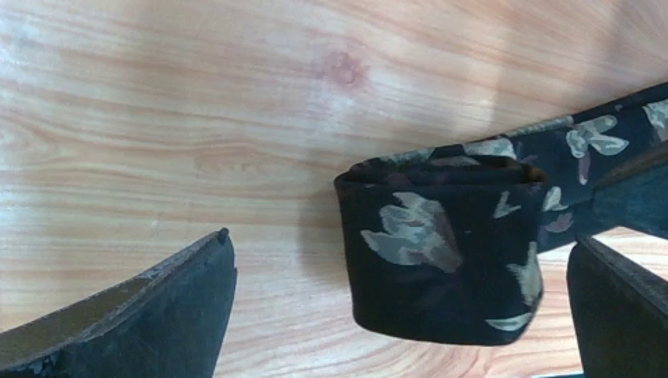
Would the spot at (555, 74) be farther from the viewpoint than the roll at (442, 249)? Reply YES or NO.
YES
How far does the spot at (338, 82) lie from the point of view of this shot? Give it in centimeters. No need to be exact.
The depth is 19 cm.
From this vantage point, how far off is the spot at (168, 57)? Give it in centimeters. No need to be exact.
It's roughly 17 cm from the lens.
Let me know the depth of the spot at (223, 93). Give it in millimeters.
About 181 mm from the camera.
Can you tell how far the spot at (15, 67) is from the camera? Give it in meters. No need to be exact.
It's about 0.16 m away.
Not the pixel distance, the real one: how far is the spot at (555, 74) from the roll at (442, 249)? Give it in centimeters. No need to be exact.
It's about 10 cm.
